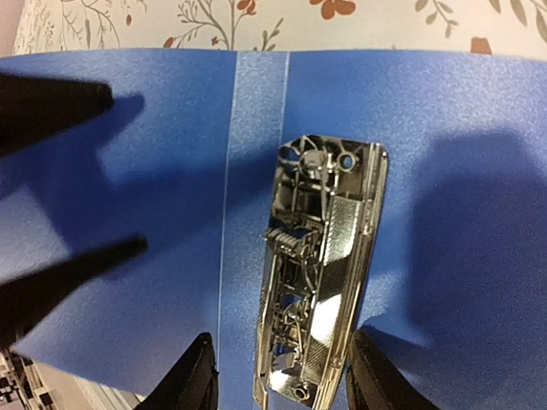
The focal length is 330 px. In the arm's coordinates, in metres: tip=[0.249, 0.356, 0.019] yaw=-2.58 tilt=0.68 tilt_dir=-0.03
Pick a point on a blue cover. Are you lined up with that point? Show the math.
Blue cover: pixel (472, 304)
Spot straight below the gripper: (297, 333)
Error right in the picture ≈ 0.053 m
Error up in the picture ≈ 0.019 m
Picture right, in the arm's axes = (cos(yaw), sin(yaw)) = (cos(-2.58), sin(-2.58)) = (-0.846, -0.533)
Picture up, in the arm's axes = (-sin(yaw), cos(yaw)) = (0.533, -0.846)
Move = error right * picture right + error up * picture up = 0.053 * (-0.846, -0.533) + 0.019 * (0.533, -0.846) = (-0.035, -0.044) m
Goal = tip + move = (0.249, 0.356) + (-0.035, -0.044) = (0.214, 0.312) m
Distance to move = sqrt((-0.035)^2 + (-0.044)^2) = 0.056 m
Lined up (within 0.02 m)? 0.056 >= 0.02, so no
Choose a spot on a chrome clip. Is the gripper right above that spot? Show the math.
Chrome clip: pixel (330, 180)
Spot straight below the gripper: (297, 333)
Error right in the picture ≈ 0.010 m
Error up in the picture ≈ 0.052 m
Picture right, in the arm's axes = (cos(yaw), sin(yaw)) = (cos(-2.58), sin(-2.58)) = (-0.846, -0.533)
Picture up, in the arm's axes = (-sin(yaw), cos(yaw)) = (0.533, -0.846)
Move = error right * picture right + error up * picture up = 0.010 * (-0.846, -0.533) + 0.052 * (0.533, -0.846) = (0.019, -0.049) m
Goal = tip + move = (0.249, 0.356) + (0.019, -0.049) = (0.268, 0.307) m
Distance to move = sqrt(0.019^2 + (-0.049)^2) = 0.053 m
Lined up (within 0.02 m)? 0.053 >= 0.02, so no
